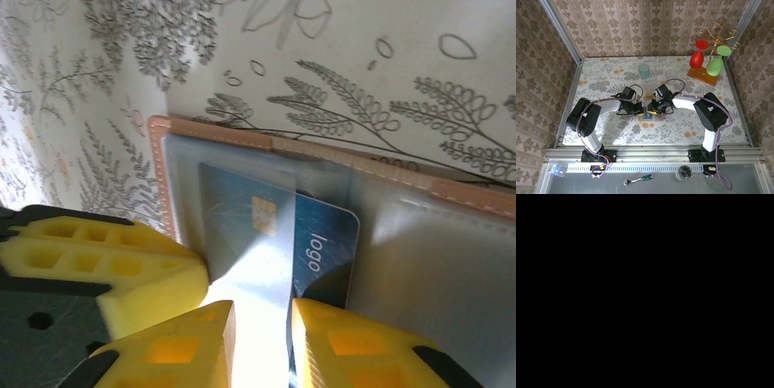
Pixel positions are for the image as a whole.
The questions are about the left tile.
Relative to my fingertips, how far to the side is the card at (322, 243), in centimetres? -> 1.5 cm to the right
